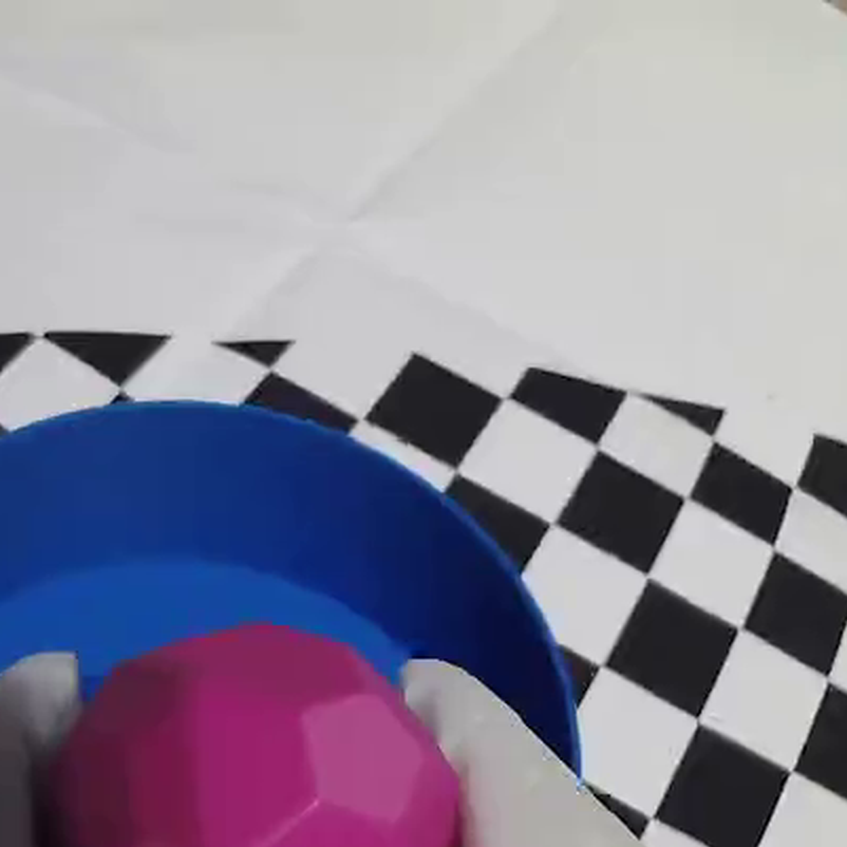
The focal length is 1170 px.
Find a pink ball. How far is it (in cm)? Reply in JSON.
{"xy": [254, 818], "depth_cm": 8.0}
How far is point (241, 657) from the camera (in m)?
0.093
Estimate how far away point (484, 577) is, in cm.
15.5
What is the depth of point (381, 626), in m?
0.188
